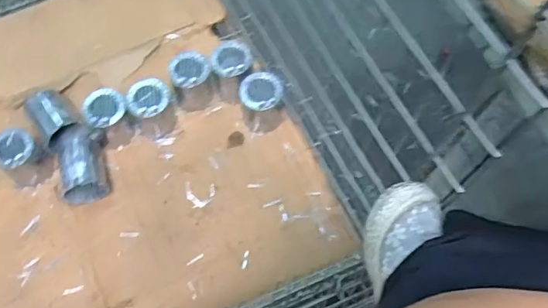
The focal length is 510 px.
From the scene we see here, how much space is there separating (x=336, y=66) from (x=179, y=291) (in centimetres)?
51.8

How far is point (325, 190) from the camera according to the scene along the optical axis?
3.484ft

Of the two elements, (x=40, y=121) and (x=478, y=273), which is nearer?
(x=478, y=273)

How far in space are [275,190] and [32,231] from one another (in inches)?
19.89

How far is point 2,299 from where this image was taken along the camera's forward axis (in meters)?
0.96

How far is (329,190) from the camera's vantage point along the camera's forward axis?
1059mm

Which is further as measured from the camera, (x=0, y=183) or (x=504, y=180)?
(x=0, y=183)

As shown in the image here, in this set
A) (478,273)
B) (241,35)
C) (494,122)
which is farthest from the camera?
(241,35)

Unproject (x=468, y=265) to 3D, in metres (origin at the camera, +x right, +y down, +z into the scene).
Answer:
(0.123, 0.071, 0.340)

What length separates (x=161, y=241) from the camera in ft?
3.32

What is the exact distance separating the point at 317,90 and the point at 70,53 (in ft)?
2.20

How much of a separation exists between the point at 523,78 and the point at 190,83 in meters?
0.70

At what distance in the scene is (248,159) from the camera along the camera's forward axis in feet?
3.58

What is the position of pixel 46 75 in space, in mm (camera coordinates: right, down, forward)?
(-556, -192, 1208)

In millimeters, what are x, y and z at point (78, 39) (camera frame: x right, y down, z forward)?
(-478, -281, 1218)

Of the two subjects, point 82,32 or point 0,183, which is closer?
point 0,183

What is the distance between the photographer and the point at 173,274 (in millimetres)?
989

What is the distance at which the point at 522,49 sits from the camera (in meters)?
0.44

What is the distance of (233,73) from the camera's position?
1.04m

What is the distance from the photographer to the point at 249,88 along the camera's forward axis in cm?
103.5

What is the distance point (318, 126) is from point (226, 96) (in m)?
0.27

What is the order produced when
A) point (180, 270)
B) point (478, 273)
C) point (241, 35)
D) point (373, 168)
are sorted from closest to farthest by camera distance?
point (478, 273) → point (373, 168) → point (180, 270) → point (241, 35)

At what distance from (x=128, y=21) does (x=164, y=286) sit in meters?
0.65
